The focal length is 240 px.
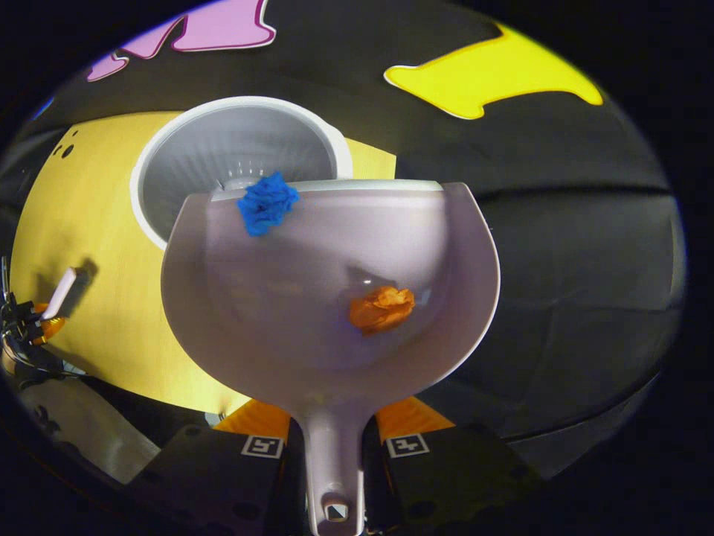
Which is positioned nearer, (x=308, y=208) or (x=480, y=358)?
(x=308, y=208)

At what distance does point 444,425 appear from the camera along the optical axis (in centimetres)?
7.6

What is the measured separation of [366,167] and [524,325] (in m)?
0.514

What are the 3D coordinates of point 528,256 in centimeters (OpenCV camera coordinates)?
(37.3, -3.0, 41.6)

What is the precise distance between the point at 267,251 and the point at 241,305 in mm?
47

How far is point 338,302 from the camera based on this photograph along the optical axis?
0.506 ft

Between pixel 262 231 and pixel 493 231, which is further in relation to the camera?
pixel 493 231

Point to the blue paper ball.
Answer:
(265, 202)

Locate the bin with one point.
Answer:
[237, 149]

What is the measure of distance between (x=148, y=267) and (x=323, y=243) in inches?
12.60

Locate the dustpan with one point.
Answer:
[330, 298]

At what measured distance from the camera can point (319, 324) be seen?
149mm

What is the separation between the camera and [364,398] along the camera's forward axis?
0.347 ft

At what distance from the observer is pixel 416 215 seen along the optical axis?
0.534 feet

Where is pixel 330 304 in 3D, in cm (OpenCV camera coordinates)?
(-1.7, 2.7, 15.4)

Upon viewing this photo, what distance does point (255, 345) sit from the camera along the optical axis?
13.8 cm

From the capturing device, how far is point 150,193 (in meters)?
0.157

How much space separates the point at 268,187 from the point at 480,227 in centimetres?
14.8

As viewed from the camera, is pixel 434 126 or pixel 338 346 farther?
pixel 434 126

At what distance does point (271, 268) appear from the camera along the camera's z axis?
157 mm
